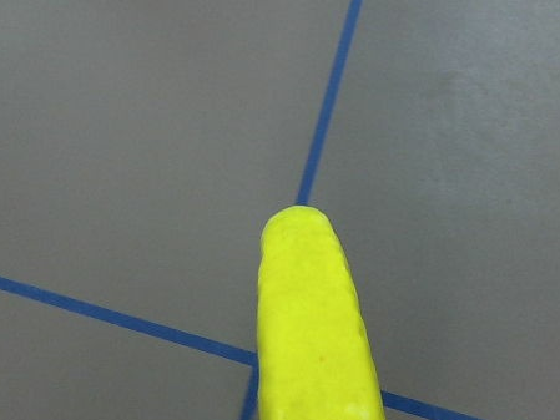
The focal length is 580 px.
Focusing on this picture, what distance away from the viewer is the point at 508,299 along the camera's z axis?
420 mm

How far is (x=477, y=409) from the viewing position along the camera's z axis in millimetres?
408

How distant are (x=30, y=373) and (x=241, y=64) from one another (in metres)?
0.311

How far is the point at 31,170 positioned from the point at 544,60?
44.7 centimetres

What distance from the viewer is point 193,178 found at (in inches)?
19.16

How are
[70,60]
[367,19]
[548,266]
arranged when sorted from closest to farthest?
[548,266] < [367,19] < [70,60]

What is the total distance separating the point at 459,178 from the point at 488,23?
0.138 metres

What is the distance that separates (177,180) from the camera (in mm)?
489

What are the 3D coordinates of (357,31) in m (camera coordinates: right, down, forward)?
(0.067, -0.154, 0.490)

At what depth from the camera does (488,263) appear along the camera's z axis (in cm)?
42.8

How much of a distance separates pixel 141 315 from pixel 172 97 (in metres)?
0.190

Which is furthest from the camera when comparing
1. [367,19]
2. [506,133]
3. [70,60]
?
[70,60]

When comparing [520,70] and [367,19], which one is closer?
[520,70]

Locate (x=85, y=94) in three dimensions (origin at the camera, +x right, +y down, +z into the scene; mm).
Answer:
(-178, -106, 525)

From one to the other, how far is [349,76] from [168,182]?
0.178 m

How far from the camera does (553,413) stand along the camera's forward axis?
399 millimetres

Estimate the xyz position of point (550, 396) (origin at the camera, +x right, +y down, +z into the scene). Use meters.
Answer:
(0.188, 0.130, 0.401)

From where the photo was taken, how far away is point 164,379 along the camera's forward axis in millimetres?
453

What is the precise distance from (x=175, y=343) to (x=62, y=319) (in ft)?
0.326

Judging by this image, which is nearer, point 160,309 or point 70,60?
point 160,309

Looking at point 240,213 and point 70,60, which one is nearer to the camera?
point 240,213

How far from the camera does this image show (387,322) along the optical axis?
0.432 m

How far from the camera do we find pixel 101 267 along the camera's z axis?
1.585 ft
